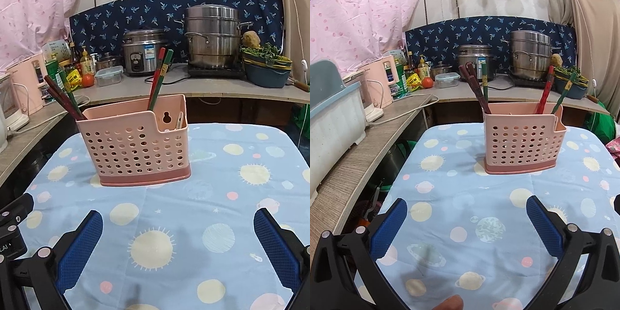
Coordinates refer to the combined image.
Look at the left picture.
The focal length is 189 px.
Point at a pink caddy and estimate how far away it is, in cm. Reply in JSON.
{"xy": [135, 150], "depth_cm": 31.3}
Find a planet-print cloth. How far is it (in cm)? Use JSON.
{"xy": [177, 259], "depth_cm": 23.5}
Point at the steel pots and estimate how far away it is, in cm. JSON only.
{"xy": [212, 36], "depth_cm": 70.5}
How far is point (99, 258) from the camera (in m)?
0.238
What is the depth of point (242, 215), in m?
0.282
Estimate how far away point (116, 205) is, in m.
0.321
